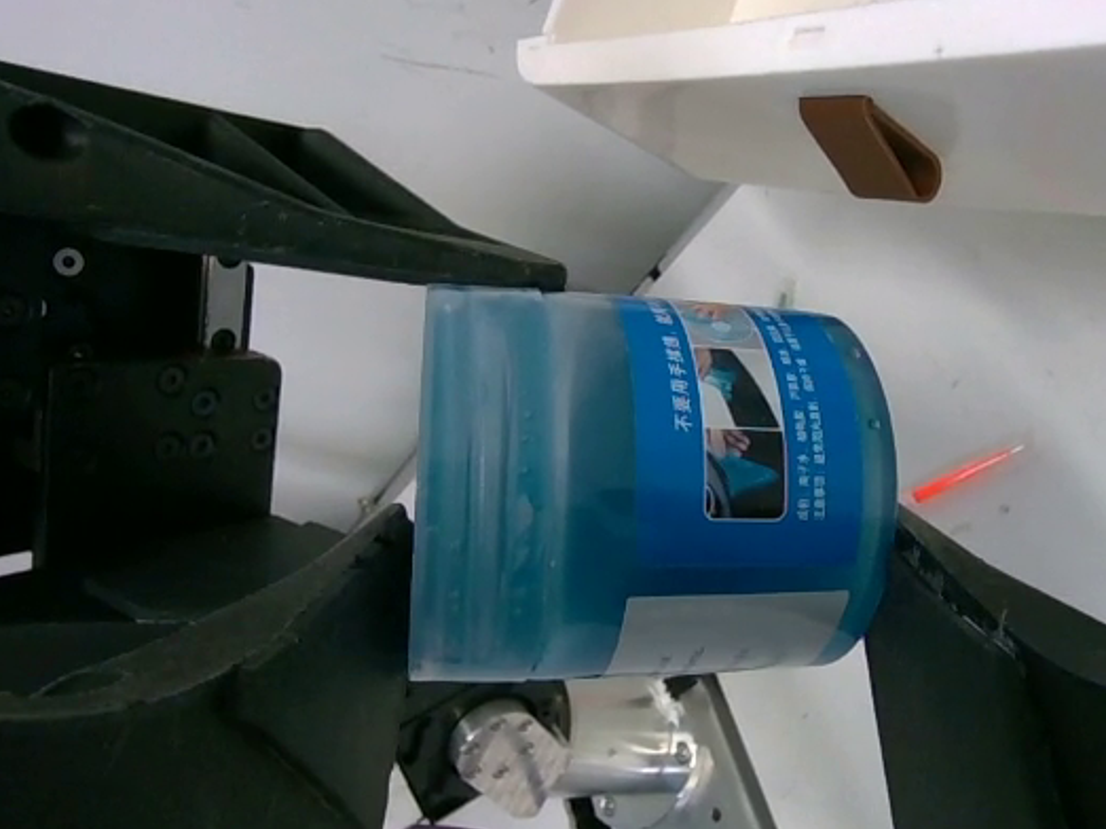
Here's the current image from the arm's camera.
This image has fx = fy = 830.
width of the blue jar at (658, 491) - 68 mm
